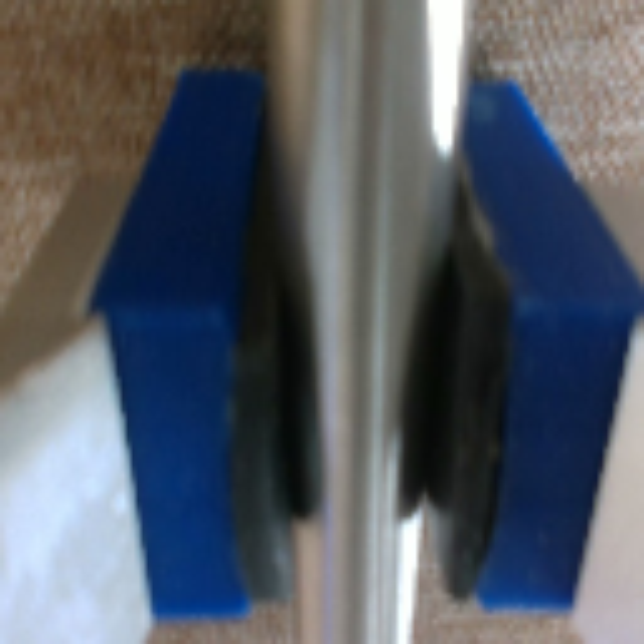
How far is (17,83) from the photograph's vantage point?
0.17m

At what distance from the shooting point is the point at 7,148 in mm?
177

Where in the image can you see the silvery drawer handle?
(354, 153)
